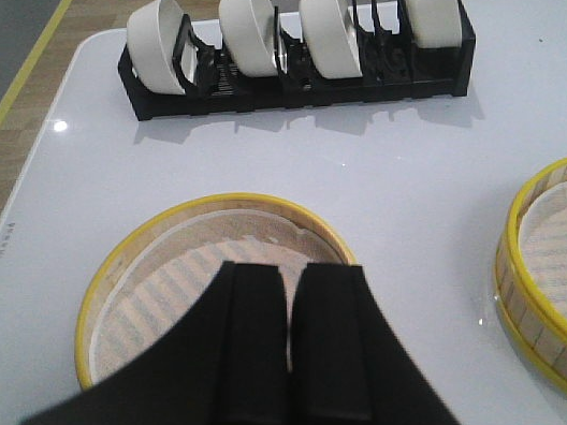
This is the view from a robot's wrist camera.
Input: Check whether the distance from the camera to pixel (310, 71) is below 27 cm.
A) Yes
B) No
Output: B)
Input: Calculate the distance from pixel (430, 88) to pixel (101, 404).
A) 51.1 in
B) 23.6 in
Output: B)
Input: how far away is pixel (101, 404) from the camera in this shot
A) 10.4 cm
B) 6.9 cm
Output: B)
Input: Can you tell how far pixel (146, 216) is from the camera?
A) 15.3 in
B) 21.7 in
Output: B)
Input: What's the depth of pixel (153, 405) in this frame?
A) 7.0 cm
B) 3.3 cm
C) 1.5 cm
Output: A)
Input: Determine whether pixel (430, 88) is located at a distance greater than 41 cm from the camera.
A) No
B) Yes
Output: B)
